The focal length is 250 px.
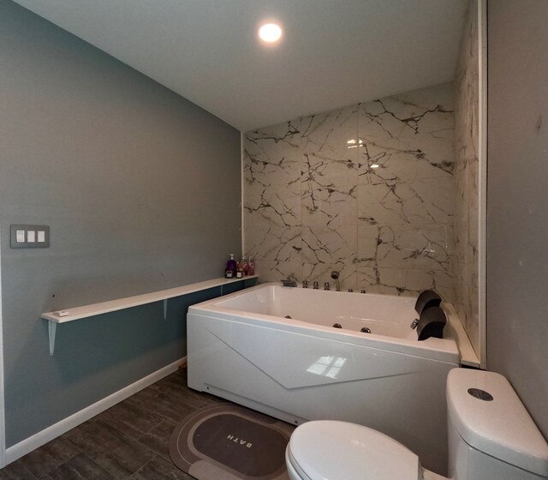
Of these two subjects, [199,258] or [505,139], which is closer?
[505,139]

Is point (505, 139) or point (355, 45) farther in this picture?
point (355, 45)

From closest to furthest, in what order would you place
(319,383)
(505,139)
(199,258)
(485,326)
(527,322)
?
(527,322), (505,139), (485,326), (319,383), (199,258)

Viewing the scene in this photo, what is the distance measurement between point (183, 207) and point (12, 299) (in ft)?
4.18

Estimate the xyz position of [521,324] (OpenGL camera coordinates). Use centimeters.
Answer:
(79, -27, -81)

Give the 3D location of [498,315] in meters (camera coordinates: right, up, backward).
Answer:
(0.90, -0.30, -1.01)

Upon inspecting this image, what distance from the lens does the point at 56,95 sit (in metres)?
1.50

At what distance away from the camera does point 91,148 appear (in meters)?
1.65

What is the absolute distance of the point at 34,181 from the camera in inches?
55.3

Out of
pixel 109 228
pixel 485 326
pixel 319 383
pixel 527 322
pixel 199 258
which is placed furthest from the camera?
pixel 199 258

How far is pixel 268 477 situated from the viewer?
1.25m

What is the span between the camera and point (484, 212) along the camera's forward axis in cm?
117

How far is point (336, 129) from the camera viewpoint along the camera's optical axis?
2.56 meters

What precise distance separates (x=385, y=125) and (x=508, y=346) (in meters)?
2.05

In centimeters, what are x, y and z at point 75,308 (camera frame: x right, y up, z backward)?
(-122, -42, -155)

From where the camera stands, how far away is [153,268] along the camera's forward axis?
2.04 metres

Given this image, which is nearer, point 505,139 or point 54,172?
point 505,139

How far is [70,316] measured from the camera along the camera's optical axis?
4.55 ft

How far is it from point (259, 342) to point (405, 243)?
1559mm

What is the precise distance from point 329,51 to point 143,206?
174cm

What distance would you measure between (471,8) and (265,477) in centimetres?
264

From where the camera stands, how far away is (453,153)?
2.10 m

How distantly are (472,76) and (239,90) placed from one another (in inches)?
65.5
